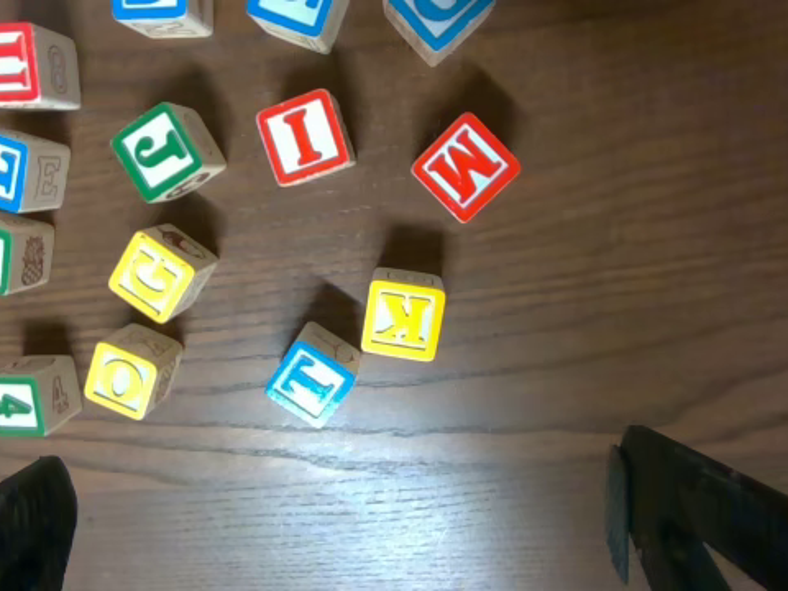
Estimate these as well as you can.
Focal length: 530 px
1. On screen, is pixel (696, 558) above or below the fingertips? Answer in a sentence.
In the image, pixel (696, 558) is below the fingertips.
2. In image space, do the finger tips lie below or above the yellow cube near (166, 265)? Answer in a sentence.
In the frame, the finger tips are below the yellow cube near (166, 265).
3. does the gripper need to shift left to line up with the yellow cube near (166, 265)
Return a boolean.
True
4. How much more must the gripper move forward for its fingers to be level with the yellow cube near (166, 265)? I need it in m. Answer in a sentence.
Along the gripper's pointing direction, the yellow cube near (166, 265) lies ahead of the fingertips by 0.135 meters.
